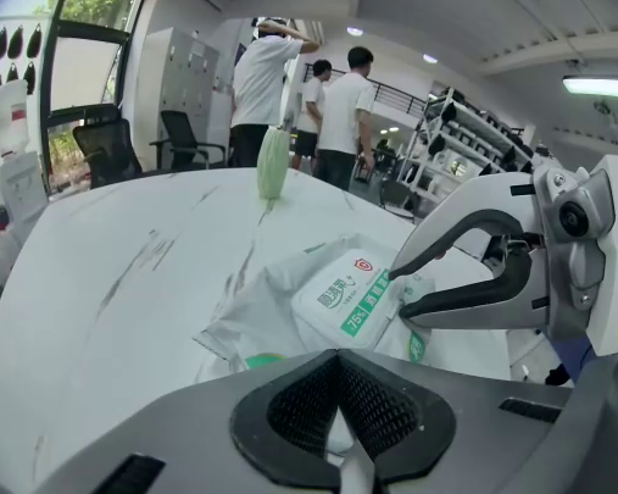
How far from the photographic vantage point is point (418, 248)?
0.107 meters

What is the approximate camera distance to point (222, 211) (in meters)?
0.285

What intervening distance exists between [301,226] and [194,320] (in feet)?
0.682

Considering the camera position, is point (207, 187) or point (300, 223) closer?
point (300, 223)

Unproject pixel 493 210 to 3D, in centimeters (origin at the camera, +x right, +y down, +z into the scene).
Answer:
(10.2, -2.3, 7.4)

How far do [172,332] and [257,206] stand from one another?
0.823 ft

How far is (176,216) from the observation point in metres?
0.245

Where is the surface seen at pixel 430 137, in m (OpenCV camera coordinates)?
(1.455, -1.396, 1.809)

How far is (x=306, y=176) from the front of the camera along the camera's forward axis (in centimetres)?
63.0

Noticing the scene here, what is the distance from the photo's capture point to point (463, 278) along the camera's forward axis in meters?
0.273

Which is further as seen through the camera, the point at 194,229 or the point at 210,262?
the point at 194,229

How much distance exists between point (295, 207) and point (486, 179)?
0.309 m

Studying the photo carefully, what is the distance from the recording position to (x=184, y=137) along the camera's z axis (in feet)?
5.002

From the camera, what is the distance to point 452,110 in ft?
4.969

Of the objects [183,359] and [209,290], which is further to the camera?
[209,290]

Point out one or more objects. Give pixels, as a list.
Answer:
- lid [346, 294]

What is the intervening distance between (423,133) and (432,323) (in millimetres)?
2994

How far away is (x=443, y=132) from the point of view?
170.2 cm
